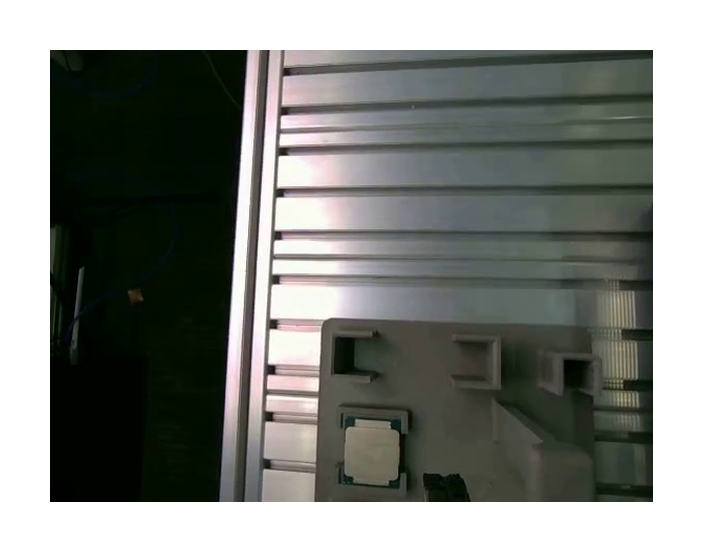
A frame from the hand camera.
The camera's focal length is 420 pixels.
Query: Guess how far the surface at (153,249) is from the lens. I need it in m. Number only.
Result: 1.22
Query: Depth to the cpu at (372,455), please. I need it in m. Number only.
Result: 0.32
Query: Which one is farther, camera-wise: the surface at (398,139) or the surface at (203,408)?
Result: surface at (203,408)
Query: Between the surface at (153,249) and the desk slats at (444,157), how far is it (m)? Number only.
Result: 1.09
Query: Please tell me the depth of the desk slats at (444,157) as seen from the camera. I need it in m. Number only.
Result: 0.36
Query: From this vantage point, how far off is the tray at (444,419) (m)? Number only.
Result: 0.33
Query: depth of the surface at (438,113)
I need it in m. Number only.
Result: 0.36
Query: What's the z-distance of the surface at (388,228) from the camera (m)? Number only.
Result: 0.36
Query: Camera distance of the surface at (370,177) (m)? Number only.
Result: 0.36
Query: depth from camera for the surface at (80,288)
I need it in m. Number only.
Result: 1.23
